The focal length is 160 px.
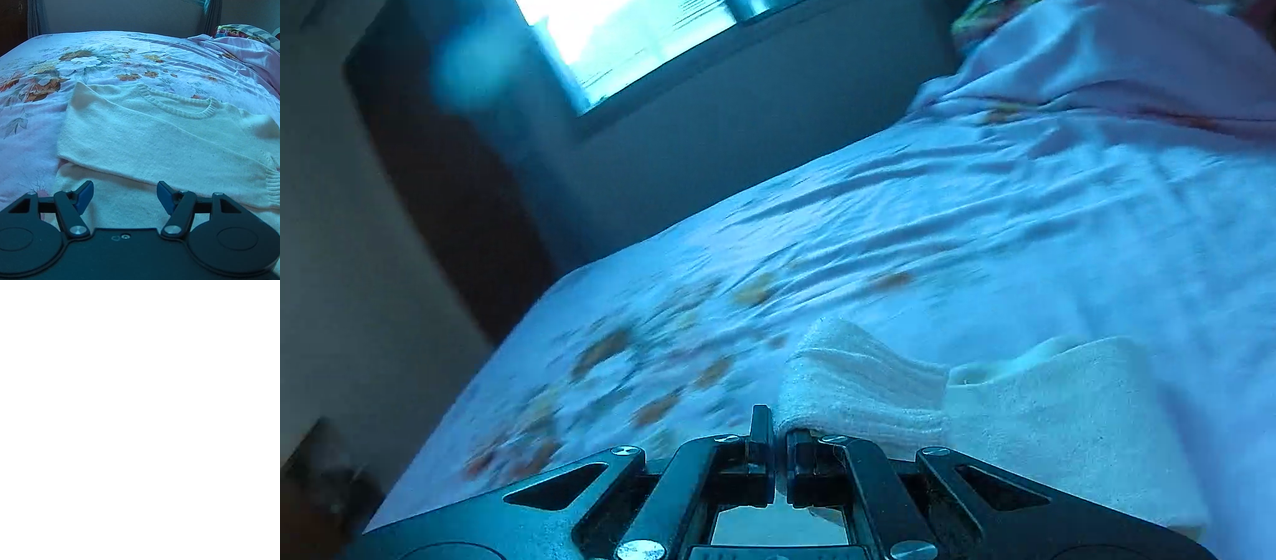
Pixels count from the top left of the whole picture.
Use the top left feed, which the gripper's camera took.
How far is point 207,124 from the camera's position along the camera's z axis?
0.278 m

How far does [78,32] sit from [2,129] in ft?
3.094

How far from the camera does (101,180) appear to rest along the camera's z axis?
16.8 cm

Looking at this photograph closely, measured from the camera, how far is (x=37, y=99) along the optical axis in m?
0.281

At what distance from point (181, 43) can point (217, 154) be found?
2.384 ft

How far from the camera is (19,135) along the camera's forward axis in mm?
210

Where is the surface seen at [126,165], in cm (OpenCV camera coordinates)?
(-1.5, 3.0, 18.3)

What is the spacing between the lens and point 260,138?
273mm

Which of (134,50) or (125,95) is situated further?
(134,50)

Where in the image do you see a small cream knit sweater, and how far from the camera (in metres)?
[151,138], 0.222 metres

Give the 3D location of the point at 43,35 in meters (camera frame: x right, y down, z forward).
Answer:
(-0.651, -0.744, 0.794)

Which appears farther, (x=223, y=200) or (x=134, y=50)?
(x=134, y=50)

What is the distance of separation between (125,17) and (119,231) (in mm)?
1815

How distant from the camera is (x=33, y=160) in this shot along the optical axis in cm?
18.5

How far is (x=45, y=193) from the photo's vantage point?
0.155 m

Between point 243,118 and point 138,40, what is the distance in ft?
2.032

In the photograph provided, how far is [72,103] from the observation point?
250 millimetres

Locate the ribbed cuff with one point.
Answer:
[274, 189]

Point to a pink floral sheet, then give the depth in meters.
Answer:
(22, 90), 0.299 meters

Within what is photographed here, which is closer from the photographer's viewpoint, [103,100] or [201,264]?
[201,264]
